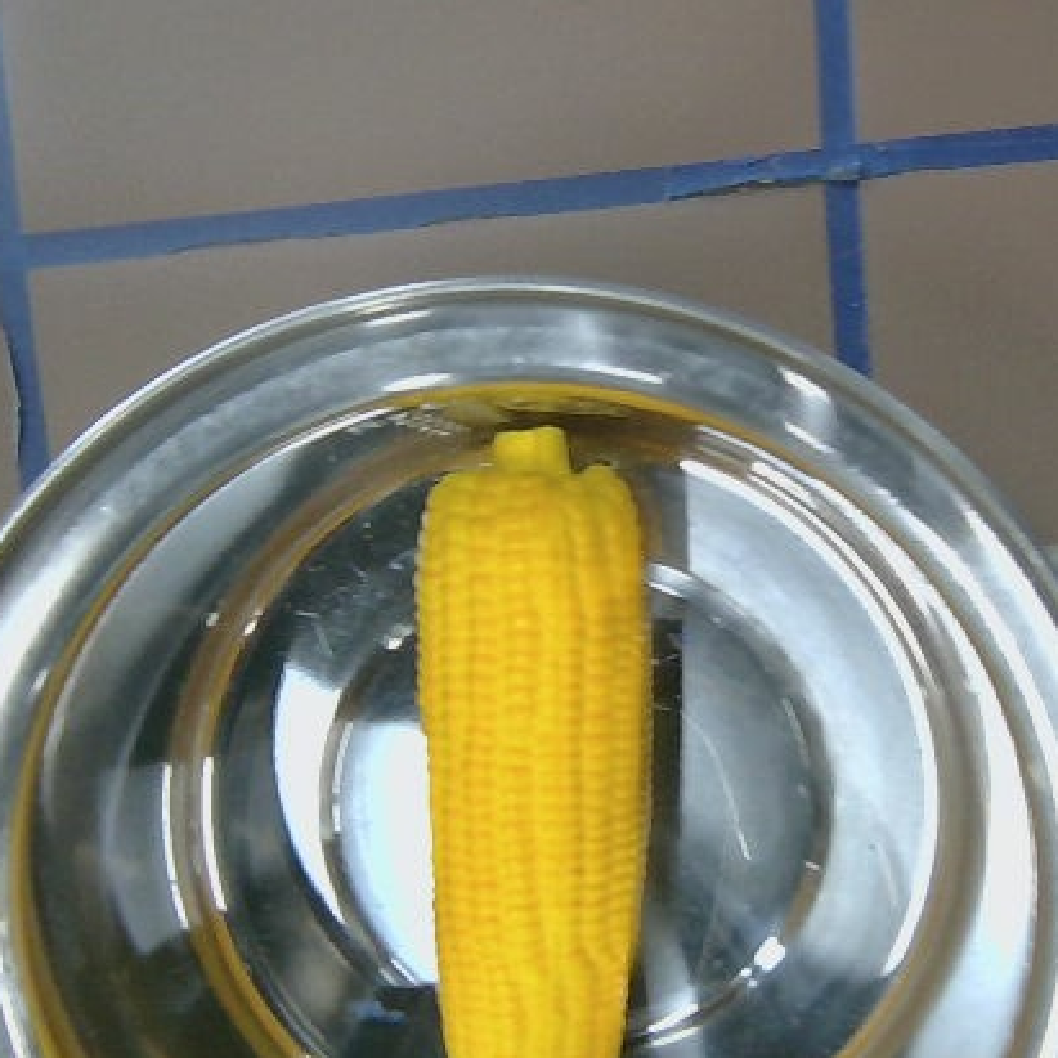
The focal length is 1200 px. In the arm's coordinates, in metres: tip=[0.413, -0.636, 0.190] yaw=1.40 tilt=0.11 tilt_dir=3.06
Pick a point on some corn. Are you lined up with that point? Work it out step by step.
Corn: pixel (534, 673)
Going straight down, the gripper lands at: (765, 797)
Gap right in the picture ≈ -0.050 m
Gap up in the picture ≈ 0.039 m
Picture right, in the arm's axes = (cos(yaw), sin(yaw)) = (cos(1.40), sin(1.40)) = (0.170, 0.985)
Picture up, in the arm's axes = (-sin(yaw), cos(yaw)) = (-0.985, 0.170)
Move = gap right · picture right + gap up · picture up = -0.050 · (0.170, 0.985) + 0.039 · (-0.985, 0.170) = (-0.047, -0.043) m
Target = tip + move = (0.413, -0.636) + (-0.047, -0.043) = (0.366, -0.679) m
Distance to move = √((-0.047)² + (-0.043)²) = 0.064 m
Lined up (within 0.02 m)? 0.064 ≥ 0.02, so no
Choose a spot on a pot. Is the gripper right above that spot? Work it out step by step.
Pot: pixel (155, 809)
Going straight down, the gripper lands at: (765, 797)
Gap right in the picture ≈ -0.146 m
Gap up in the picture ≈ 0.007 m
Picture right, in the arm's axes = (cos(yaw), sin(yaw)) = (cos(1.40), sin(1.40)) = (0.170, 0.985)
Picture up, in the arm's axes = (-sin(yaw), cos(yaw)) = (-0.985, 0.170)
Move = gap right · picture right + gap up · picture up = -0.146 · (0.170, 0.985) + 0.007 · (-0.985, 0.170) = (-0.032, -0.143) m
Target = tip + move = (0.413, -0.636) + (-0.032, -0.143) = (0.381, -0.779) m
Distance to move = √((-0.032)² + (-0.143)²) = 0.147 m
Lined up (within 0.02 m)? 0.147 ≥ 0.02, so no
